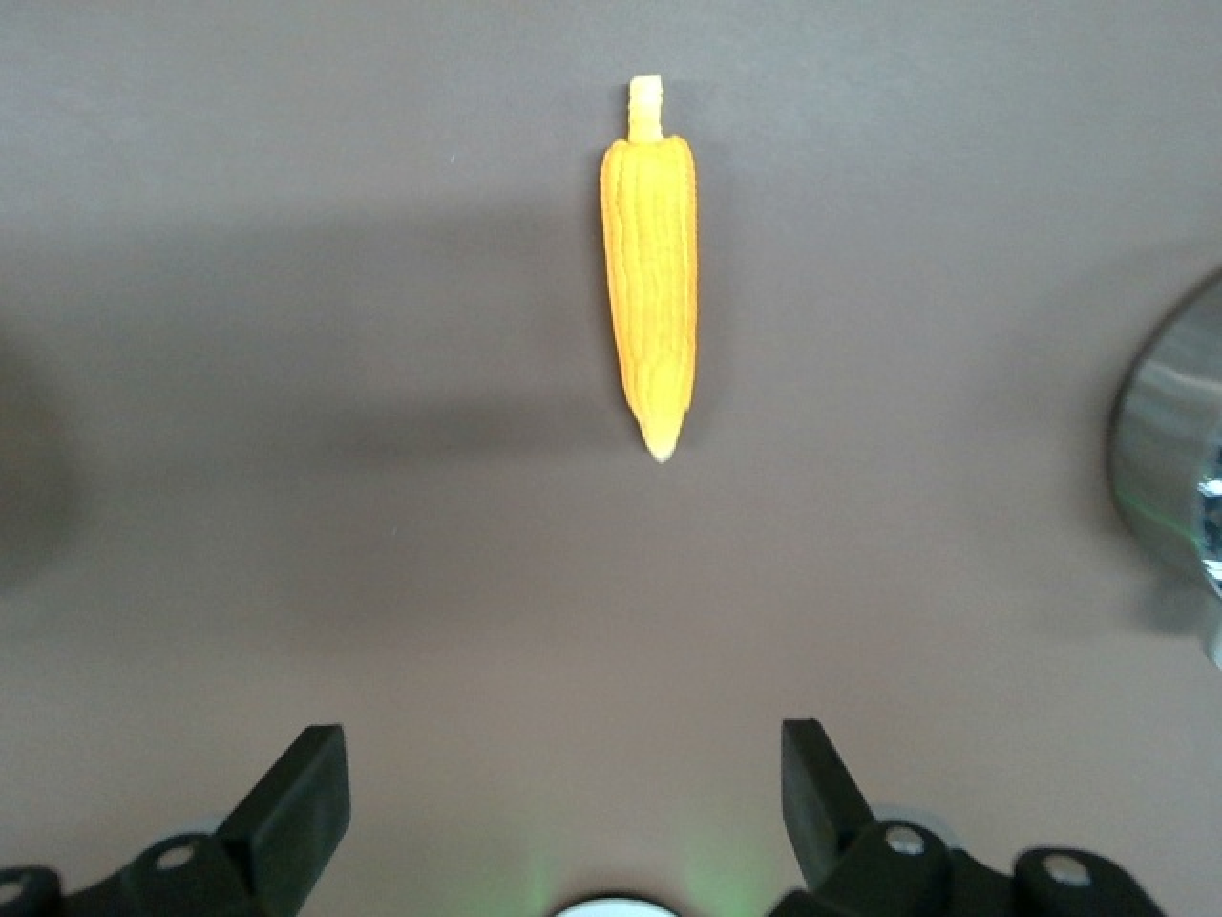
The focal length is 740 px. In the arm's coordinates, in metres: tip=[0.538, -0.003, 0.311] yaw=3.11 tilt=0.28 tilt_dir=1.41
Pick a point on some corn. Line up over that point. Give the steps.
Corn: at (646, 167)
Going straight down, the gripper lands at: (609, 367)
Gap right in the image: about 0.020 m
Gap up in the image: about 0.113 m
Image right, in the arm's axes = (cos(yaw), sin(yaw)) = (cos(3.11), sin(3.11)) = (-1.000, 0.032)
Image up, in the arm's axes = (-sin(yaw), cos(yaw)) = (-0.032, -1.000)
Move = gap right * image right + gap up * image up = 0.020 * (-1.000, 0.032) + 0.113 * (-0.032, -1.000) = (-0.024, -0.112) m
Goal = tip + move = (0.538, -0.003) + (-0.024, -0.112) = (0.514, -0.115) m
Length of the move = sqrt((-0.024)^2 + (-0.112)^2) = 0.115 m
Lined up already (within 0.02 m)? 0.115 >= 0.02, so no
